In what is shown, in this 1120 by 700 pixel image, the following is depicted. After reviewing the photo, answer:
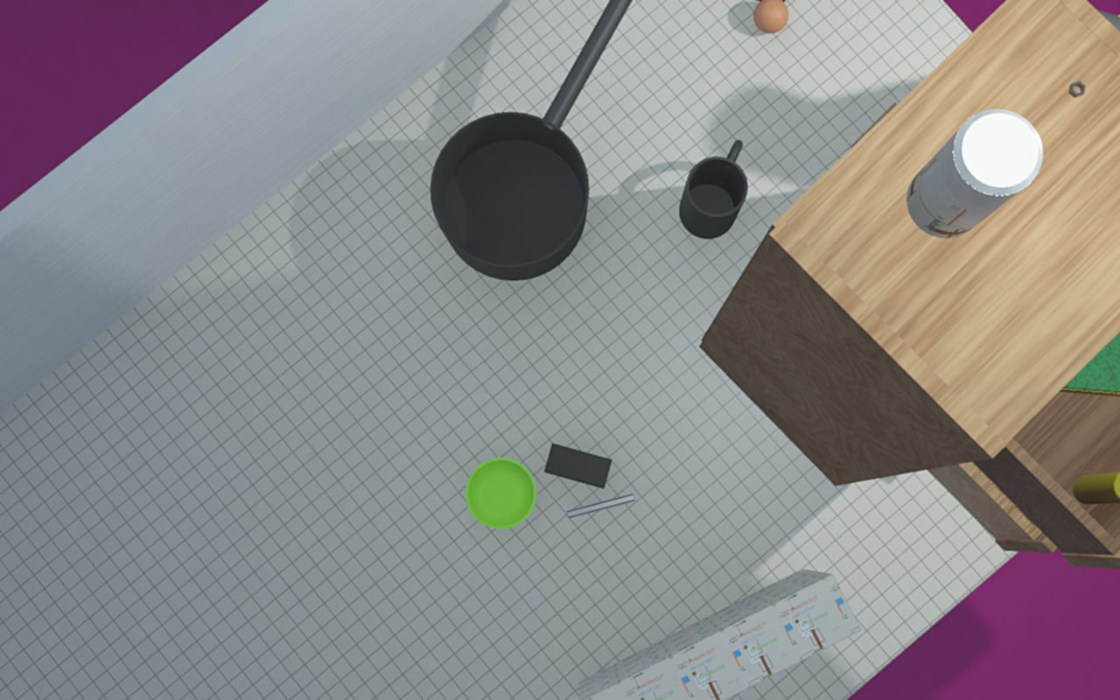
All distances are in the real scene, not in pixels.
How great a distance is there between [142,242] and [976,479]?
853 mm

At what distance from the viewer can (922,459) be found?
3.678ft

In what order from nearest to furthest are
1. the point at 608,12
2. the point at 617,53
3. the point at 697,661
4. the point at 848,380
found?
the point at 848,380
the point at 697,661
the point at 608,12
the point at 617,53

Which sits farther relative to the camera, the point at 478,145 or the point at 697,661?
the point at 478,145

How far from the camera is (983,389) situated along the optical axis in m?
0.960

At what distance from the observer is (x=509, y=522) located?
154.0 centimetres

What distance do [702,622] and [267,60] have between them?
2.381 feet

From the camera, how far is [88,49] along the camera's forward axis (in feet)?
8.586

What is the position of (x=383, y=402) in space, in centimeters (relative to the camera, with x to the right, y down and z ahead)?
(-19.6, 5.9, 157.1)

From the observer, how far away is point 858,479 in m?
1.408

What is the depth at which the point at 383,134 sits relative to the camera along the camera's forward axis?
1.610 meters

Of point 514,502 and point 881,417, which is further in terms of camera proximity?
point 514,502

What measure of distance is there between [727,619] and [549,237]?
1.543 ft

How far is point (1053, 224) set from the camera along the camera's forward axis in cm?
97.4

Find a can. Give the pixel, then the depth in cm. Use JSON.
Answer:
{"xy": [975, 173], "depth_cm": 84.2}

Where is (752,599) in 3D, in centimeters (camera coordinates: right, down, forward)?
(20.1, 26.1, 147.4)

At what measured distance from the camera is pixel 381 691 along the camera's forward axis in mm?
1531

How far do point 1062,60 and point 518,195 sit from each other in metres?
0.726
